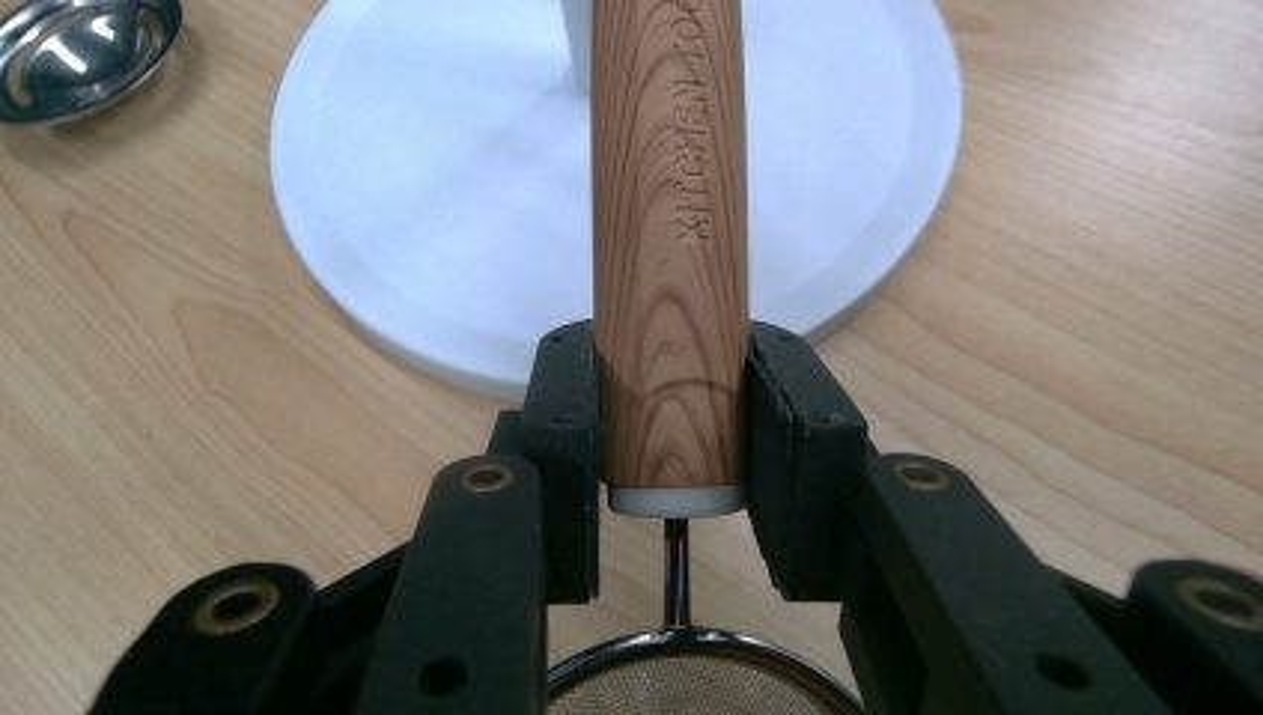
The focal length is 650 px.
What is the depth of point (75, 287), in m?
0.19
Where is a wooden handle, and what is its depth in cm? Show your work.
Location: (668, 81)
Endpoints: (597, 244), (746, 244)
Apparent size = 746 - 597 = 149 px
Actual size ~ 2.2 cm
Depth = focal length * actual size / apparent size = 650 * 2.2 / 149 = 9.6 cm
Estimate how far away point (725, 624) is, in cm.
14.2
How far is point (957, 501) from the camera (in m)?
0.07
